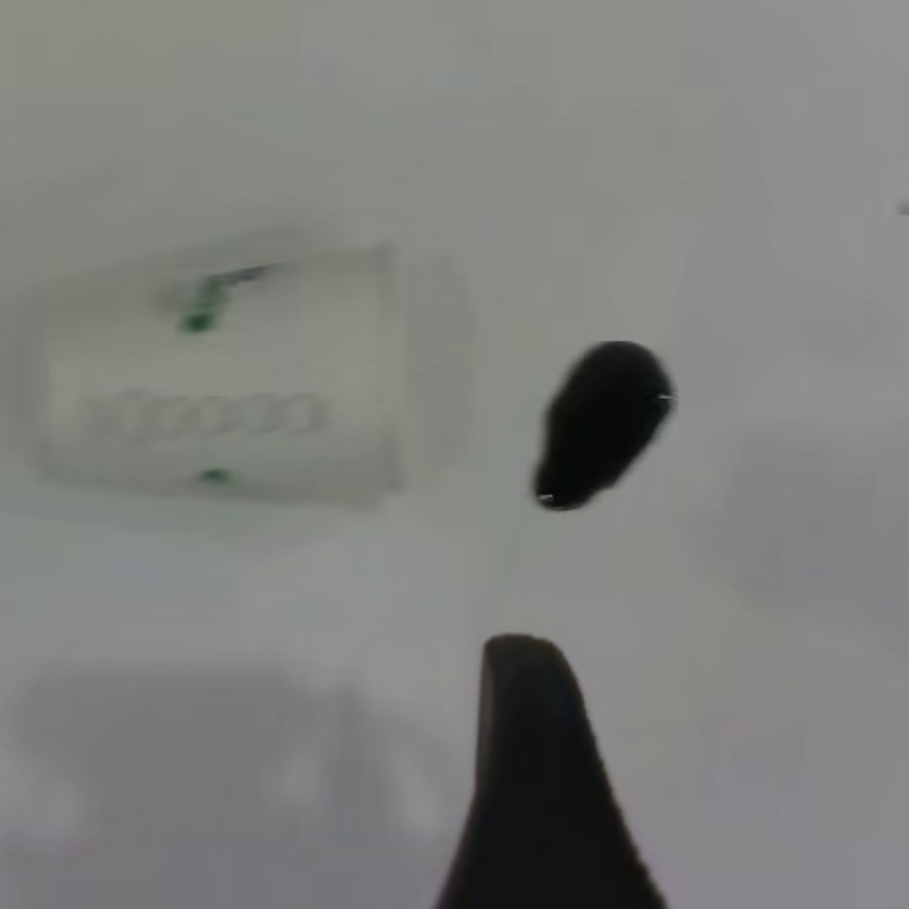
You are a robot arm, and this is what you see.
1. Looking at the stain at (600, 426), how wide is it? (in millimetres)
38 millimetres or so.
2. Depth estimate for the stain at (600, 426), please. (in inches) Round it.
About 18 inches from the camera.
